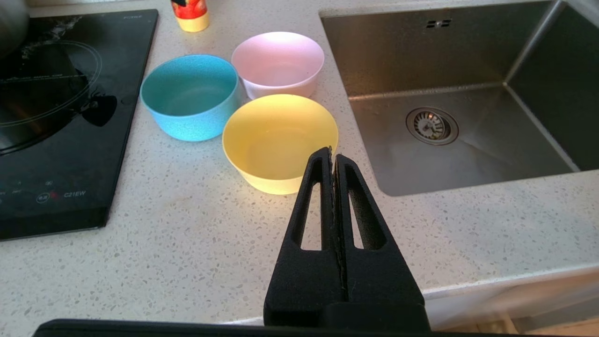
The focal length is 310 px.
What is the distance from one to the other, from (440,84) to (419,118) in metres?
0.130

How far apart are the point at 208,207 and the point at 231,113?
4.49 inches

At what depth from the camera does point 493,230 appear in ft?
1.017

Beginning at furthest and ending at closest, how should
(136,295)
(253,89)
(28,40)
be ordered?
(28,40)
(253,89)
(136,295)

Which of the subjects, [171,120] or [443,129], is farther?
[443,129]

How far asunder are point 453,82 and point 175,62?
64.2 centimetres

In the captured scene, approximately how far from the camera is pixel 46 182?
0.340 m

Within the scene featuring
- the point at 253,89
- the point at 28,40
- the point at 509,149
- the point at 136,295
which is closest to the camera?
the point at 136,295

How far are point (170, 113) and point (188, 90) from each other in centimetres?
4.3

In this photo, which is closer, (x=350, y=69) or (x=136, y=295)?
(x=136, y=295)

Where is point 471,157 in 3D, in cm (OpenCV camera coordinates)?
(34.6, -2.9, 61.2)

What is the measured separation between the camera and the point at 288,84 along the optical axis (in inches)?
17.08

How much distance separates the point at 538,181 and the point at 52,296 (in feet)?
1.657

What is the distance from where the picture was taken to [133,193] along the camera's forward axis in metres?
0.342

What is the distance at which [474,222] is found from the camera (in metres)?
0.316

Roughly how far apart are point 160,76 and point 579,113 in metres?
0.745

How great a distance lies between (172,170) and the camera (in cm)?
36.2

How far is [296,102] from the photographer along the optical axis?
358mm

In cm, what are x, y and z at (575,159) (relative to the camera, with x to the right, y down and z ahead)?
(54.6, -2.5, 59.7)

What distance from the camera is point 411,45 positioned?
647 mm

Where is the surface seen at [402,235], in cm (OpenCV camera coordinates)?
(10.3, 6.4, 30.8)

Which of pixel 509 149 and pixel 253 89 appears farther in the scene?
pixel 509 149

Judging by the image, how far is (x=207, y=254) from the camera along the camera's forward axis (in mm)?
296
